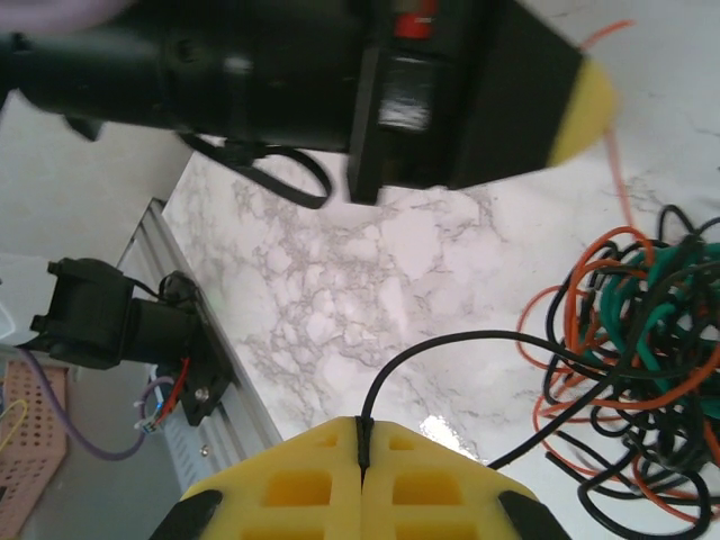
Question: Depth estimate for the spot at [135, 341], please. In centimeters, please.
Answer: 40.6 centimeters

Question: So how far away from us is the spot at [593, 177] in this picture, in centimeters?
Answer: 22.8 centimeters

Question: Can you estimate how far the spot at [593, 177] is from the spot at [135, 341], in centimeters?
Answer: 38.9 centimeters

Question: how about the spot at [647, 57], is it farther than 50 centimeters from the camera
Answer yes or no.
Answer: no

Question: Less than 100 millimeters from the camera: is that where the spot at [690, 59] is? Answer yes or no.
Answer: no

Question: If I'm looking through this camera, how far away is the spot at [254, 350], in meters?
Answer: 0.389 meters

